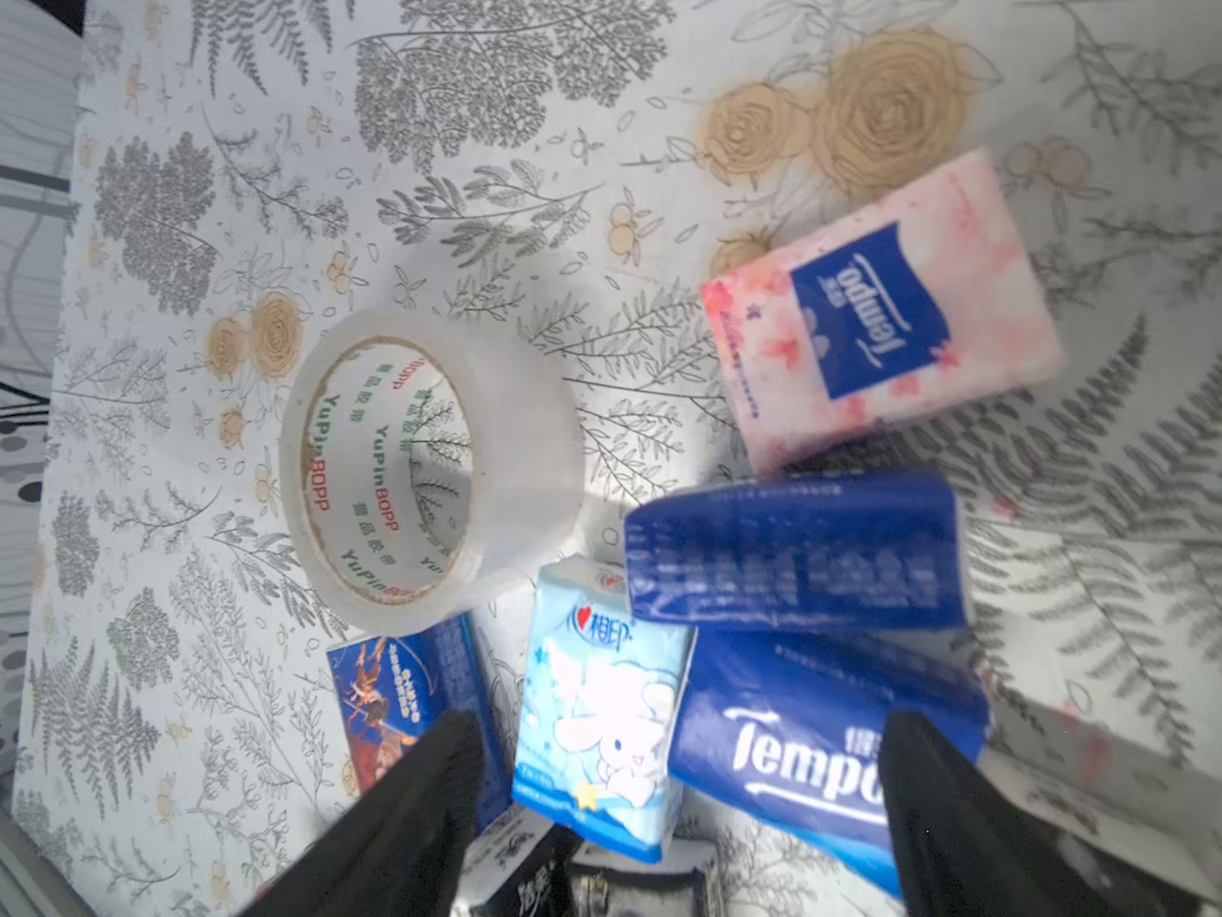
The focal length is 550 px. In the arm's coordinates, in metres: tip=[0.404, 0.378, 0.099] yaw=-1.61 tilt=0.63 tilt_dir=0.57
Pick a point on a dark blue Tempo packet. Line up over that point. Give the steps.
Dark blue Tempo packet: pixel (785, 756)
Where the gripper would land: (761, 645)
Offset right in the image ≈ 0.007 m
Offset up in the image ≈ -0.025 m
Image right, in the arm's axes = (cos(yaw), sin(yaw)) = (cos(-1.61), sin(-1.61)) = (-0.039, -0.999)
Image up, in the arm's axes = (-sin(yaw), cos(yaw)) = (0.999, -0.039)
Move = offset right × image right + offset up × image up = 0.007 × (-0.039, -0.999) + (-0.025) × (0.999, -0.039) = (-0.025, -0.006) m
Target = tip + move = (0.404, 0.378) + (-0.025, -0.006) = (0.379, 0.372) m
Distance to move = √((-0.025)² + (-0.006)²) = 0.026 m
Lined up before moving (within 0.02 m)? 0.026 ≥ 0.02, so no
